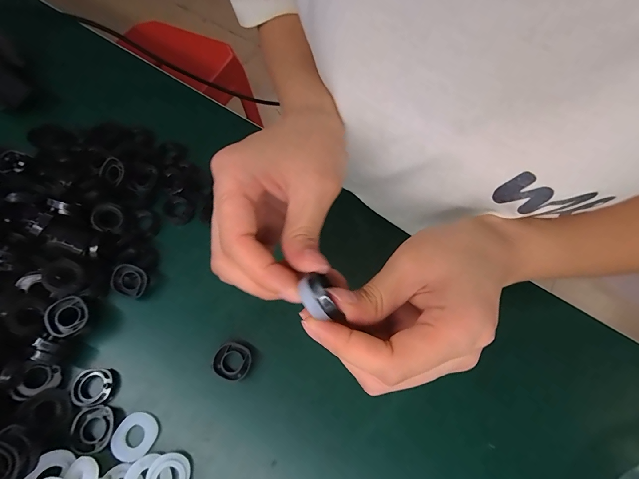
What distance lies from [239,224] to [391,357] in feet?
0.28

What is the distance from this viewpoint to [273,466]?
0.21m

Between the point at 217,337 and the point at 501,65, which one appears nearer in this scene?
the point at 501,65

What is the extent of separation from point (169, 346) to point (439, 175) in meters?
0.22

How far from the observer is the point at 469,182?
181 millimetres

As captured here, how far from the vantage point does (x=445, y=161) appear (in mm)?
182

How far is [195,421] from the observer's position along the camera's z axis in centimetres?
22.5

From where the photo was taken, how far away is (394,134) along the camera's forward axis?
0.19 m

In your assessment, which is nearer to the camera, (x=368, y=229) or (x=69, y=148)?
(x=368, y=229)

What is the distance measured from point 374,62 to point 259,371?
8.50 inches

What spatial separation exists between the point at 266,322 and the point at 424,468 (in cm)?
14.5

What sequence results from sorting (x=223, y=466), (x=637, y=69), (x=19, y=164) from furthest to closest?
(x=19, y=164), (x=223, y=466), (x=637, y=69)

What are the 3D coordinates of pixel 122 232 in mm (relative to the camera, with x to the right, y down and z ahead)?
(-160, -6, 271)

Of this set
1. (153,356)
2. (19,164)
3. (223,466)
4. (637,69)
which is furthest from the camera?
(19,164)

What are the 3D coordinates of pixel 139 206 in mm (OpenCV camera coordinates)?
(-151, -28, 279)

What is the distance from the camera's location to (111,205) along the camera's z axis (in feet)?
0.89

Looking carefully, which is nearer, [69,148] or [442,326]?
[442,326]

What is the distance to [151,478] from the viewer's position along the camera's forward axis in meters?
0.20

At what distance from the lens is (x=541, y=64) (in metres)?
0.14

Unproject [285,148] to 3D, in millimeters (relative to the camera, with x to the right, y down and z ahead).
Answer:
(-17, -47, 168)

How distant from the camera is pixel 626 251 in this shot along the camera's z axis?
22.2cm

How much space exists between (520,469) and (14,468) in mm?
297

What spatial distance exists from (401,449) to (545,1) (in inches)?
10.27
